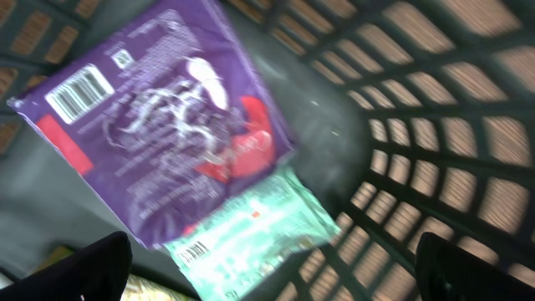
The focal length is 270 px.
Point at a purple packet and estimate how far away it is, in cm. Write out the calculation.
Location: (156, 115)
Opposite edges: (82, 176), (251, 64)
Apparent size = √((251 − 82)² + (176 − 64)²) = 203 px
Physical size ≈ 11.7 cm
Depth = focal length × physical size ÷ apparent size = 270 × 11.7 ÷ 203 = 15.6 cm
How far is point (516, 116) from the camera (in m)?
0.107
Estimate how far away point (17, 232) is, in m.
0.210
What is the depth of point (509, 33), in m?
0.081
